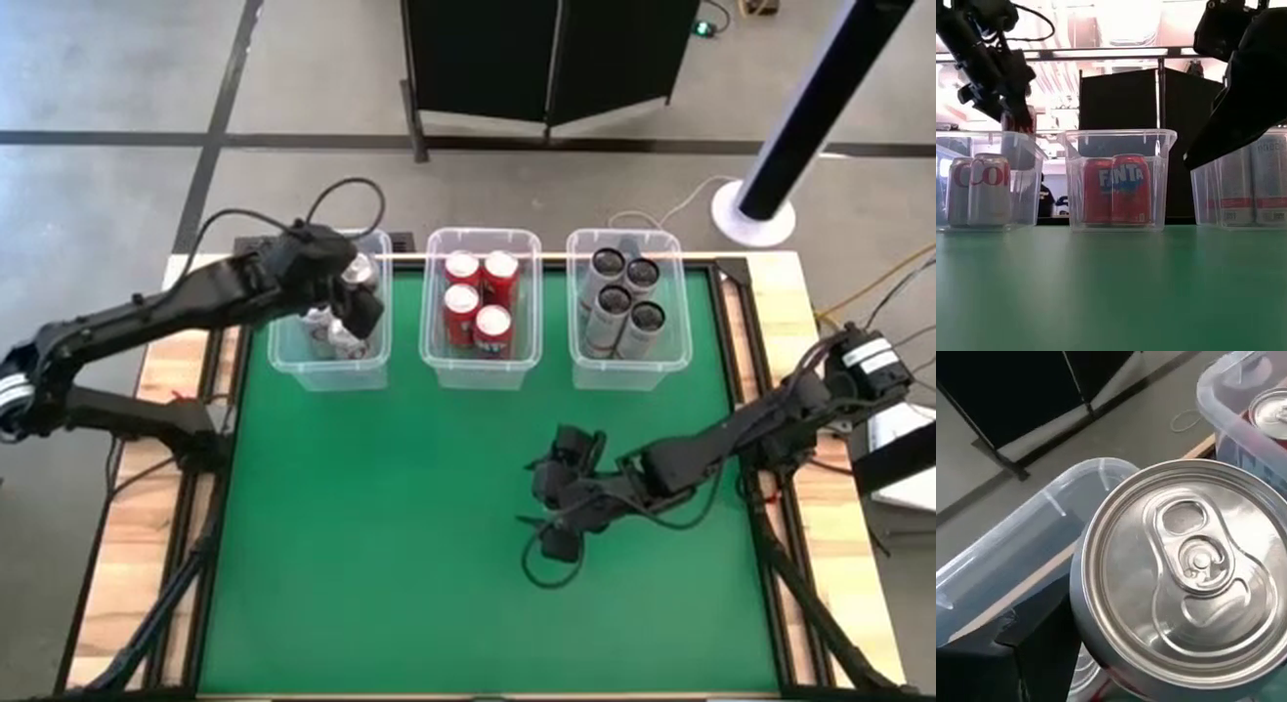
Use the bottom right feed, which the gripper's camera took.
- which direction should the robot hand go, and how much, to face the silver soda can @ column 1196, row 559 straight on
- The offset is 1mm to the right and 20mm up.
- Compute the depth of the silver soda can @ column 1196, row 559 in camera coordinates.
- I'd say 81mm.
